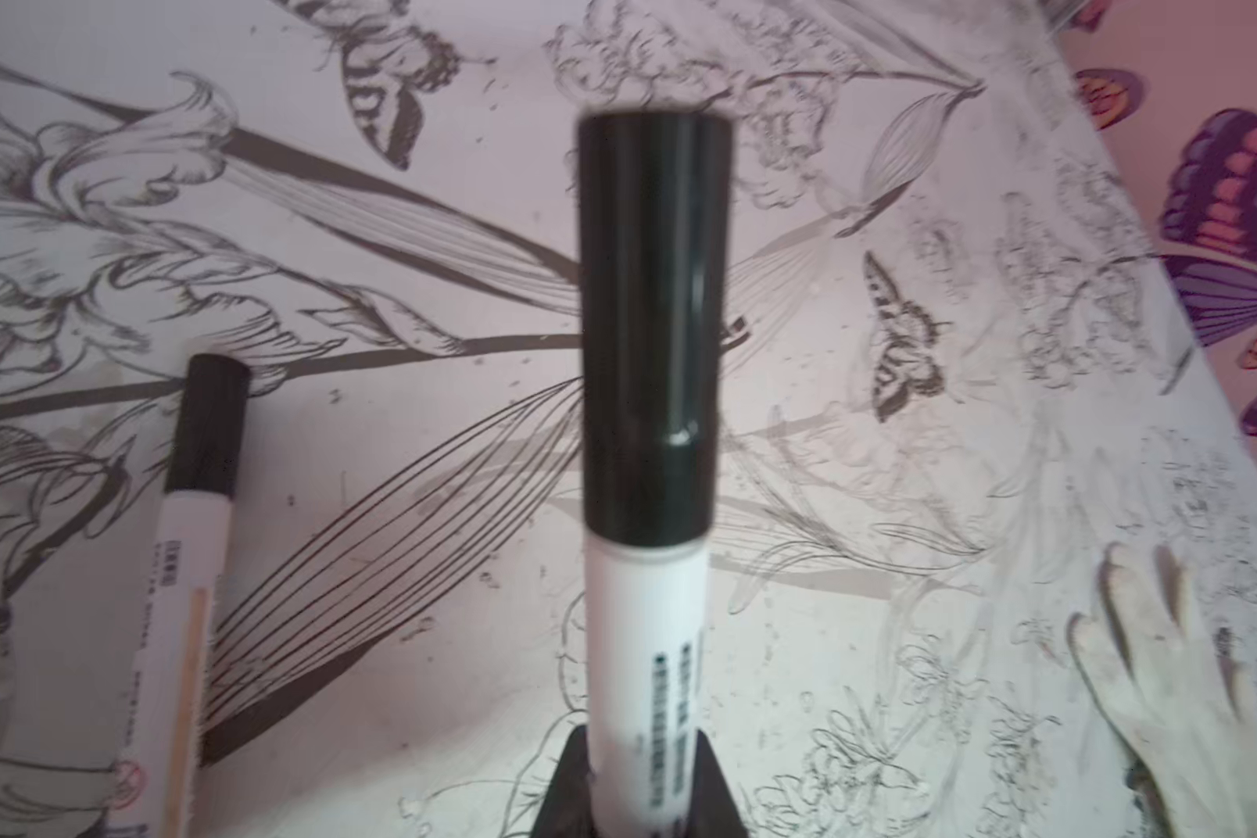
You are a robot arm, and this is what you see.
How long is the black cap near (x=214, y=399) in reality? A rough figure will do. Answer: 3 cm
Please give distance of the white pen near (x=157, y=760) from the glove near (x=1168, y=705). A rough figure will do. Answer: 42 cm
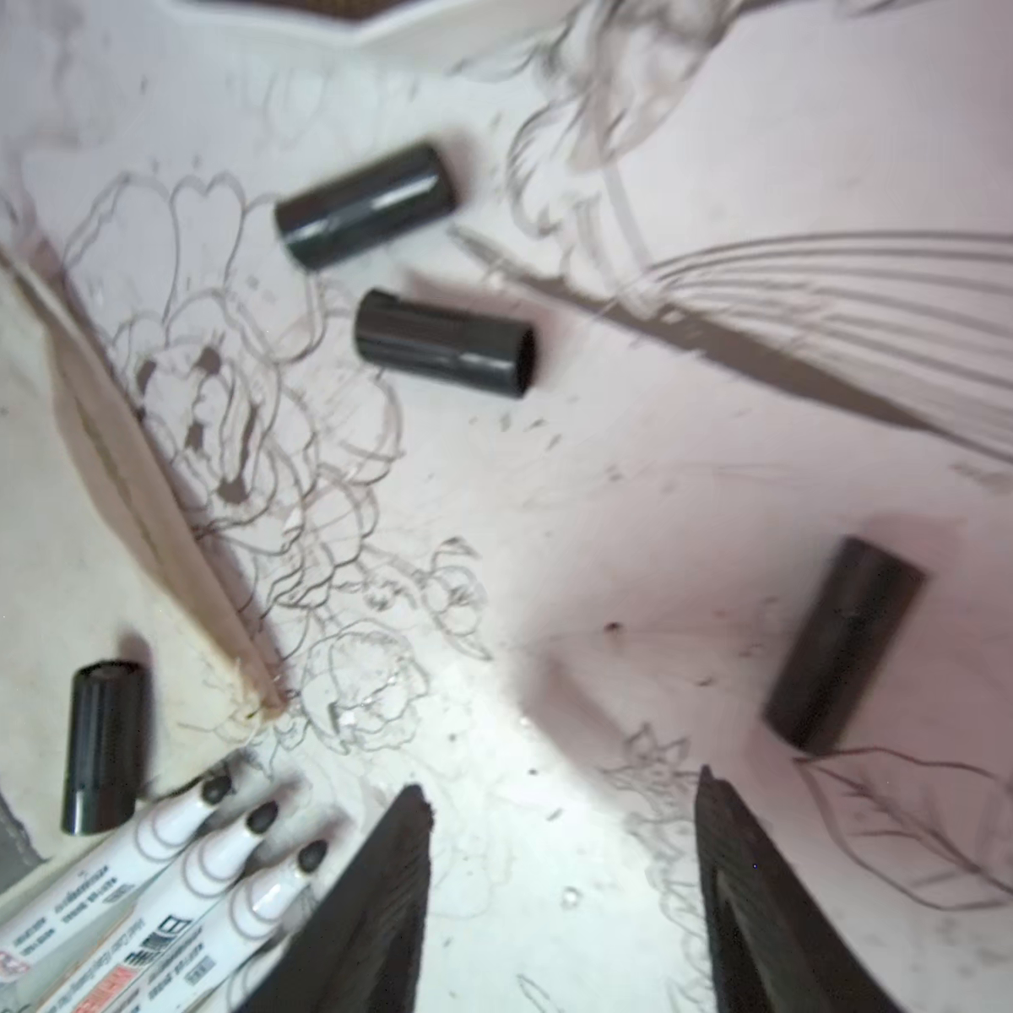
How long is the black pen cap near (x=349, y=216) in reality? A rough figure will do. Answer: 4 cm
